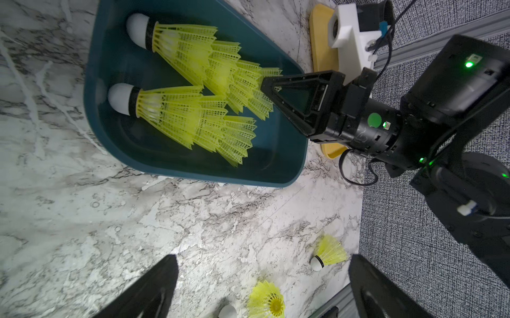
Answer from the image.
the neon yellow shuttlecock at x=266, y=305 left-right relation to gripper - right
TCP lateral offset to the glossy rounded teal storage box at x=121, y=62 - left 13.3 centimeters
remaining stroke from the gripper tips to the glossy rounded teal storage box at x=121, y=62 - 13.1 centimeters
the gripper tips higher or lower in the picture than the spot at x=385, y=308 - higher
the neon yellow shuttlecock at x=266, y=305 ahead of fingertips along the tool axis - 11.0 centimeters
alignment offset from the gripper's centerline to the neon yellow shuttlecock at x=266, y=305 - right 1.2 centimeters, down 26.4 centimeters
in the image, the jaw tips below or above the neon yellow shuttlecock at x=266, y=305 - above
